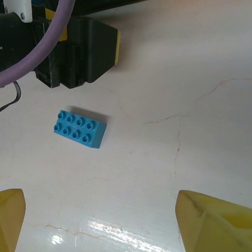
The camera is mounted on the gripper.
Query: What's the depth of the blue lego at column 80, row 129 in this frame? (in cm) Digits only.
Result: 25.1
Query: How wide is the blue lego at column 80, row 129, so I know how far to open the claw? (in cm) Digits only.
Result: 3.1
